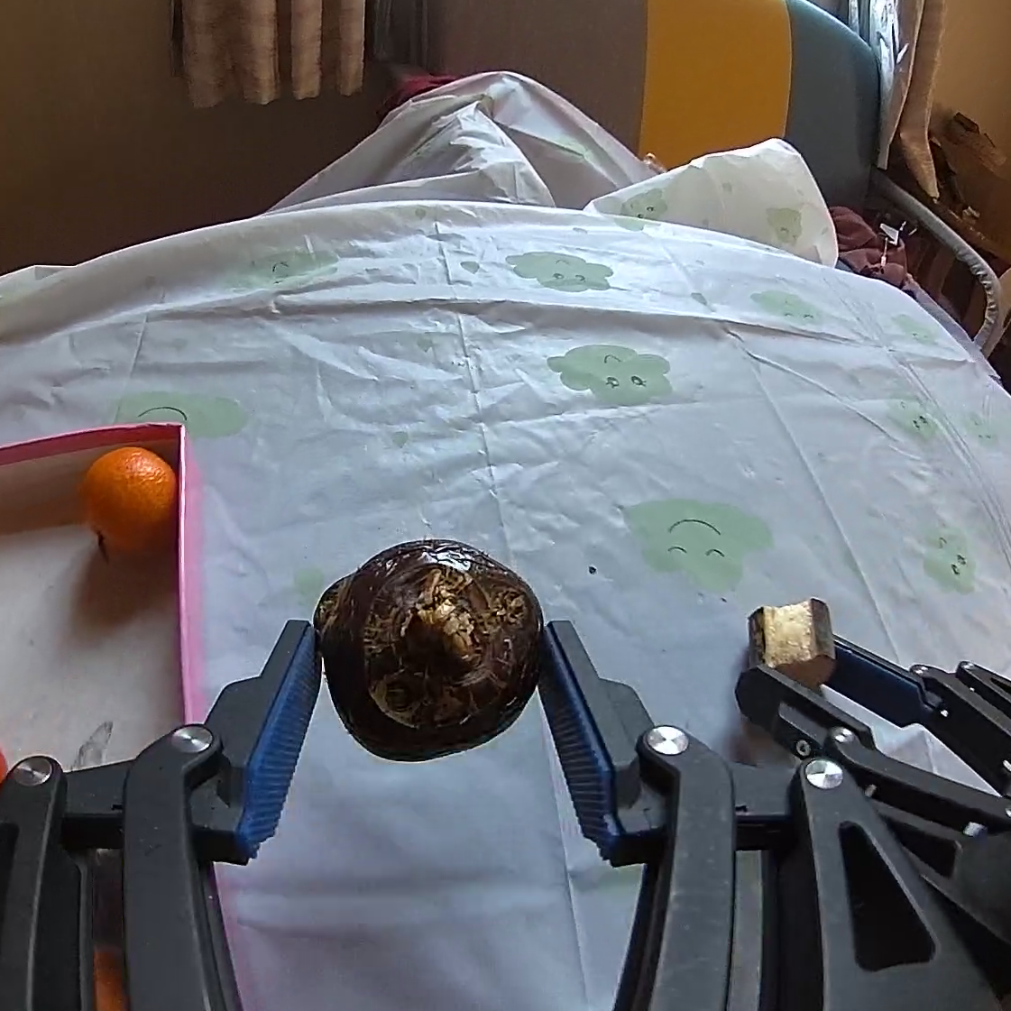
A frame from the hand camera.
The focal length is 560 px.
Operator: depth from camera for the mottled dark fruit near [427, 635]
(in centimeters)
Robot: It's 10.2 centimeters away.
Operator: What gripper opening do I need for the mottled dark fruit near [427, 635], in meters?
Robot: It's about 0.046 meters across.
